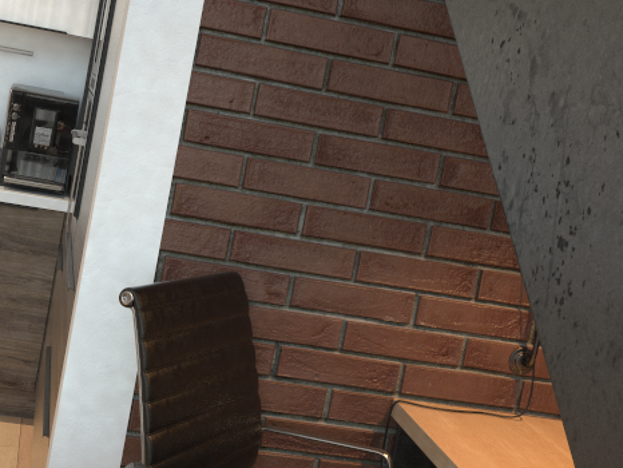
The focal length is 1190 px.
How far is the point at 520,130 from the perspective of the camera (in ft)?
2.47

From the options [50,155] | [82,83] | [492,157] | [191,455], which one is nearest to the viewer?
[492,157]

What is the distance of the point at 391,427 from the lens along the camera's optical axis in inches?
111

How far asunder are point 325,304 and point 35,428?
5.02 ft

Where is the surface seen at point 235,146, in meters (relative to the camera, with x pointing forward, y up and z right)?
(2.63, 0.19, -0.17)

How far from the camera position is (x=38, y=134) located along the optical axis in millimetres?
4376

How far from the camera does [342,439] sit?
2787 mm

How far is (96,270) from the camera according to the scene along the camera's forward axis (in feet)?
8.54

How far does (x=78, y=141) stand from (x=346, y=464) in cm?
157

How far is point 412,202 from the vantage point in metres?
2.73

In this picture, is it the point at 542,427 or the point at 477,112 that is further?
the point at 542,427

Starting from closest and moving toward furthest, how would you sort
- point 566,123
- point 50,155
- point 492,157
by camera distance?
point 566,123, point 492,157, point 50,155

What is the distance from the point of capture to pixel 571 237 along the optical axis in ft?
2.17

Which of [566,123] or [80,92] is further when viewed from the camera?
[80,92]

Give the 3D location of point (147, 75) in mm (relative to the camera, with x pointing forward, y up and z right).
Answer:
(2557, 345, -356)

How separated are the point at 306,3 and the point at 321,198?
1.44ft

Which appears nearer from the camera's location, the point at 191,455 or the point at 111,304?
the point at 191,455

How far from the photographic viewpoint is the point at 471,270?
110 inches

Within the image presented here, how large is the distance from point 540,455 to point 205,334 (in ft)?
2.50

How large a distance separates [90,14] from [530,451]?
270 cm

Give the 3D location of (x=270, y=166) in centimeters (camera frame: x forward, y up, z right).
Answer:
(265, 15, -9)

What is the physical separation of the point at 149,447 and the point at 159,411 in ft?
0.24

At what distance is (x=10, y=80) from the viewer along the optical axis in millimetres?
4808
